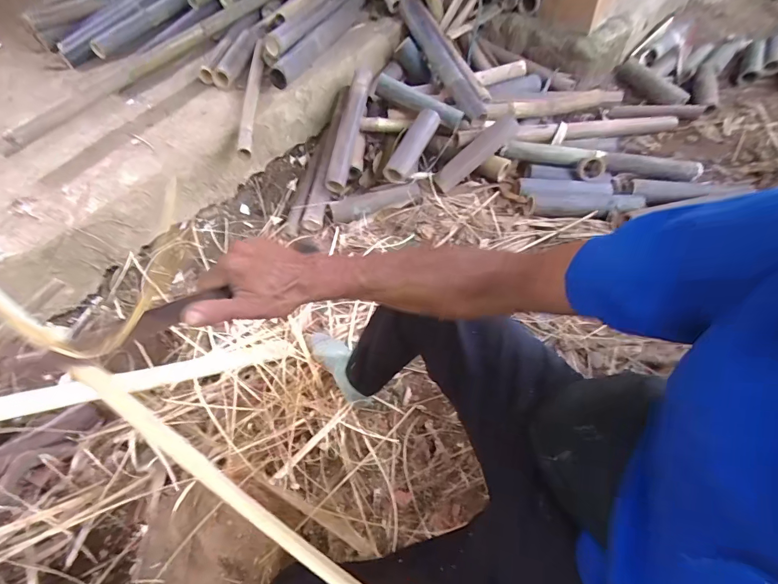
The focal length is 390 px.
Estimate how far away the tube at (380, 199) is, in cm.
137.8
